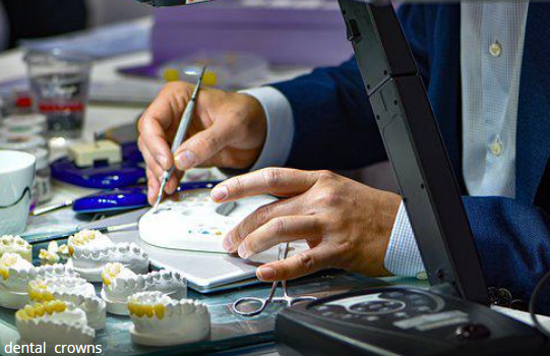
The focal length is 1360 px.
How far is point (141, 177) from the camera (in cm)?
138.9
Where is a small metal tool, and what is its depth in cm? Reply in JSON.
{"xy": [180, 135], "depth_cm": 133.2}
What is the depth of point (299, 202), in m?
1.186
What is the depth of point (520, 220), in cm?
118.4
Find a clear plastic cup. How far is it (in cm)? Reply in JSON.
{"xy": [60, 90], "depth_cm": 162.5}
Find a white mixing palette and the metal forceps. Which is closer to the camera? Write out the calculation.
White mixing palette: at (195, 221), depth ≈ 121.2 cm
Metal forceps: at (271, 294), depth ≈ 109.7 cm
Depths: 109.7 < 121.2
Closer to the camera: metal forceps
